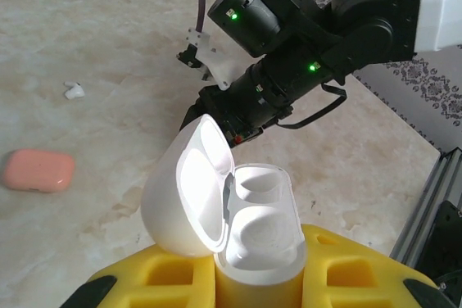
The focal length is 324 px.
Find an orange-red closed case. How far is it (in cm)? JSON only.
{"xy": [36, 169], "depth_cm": 32.5}
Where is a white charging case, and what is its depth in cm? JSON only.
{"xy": [246, 229], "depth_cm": 7.7}
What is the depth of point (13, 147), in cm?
34.8
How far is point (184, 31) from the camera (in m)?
0.606
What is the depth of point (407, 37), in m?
0.254
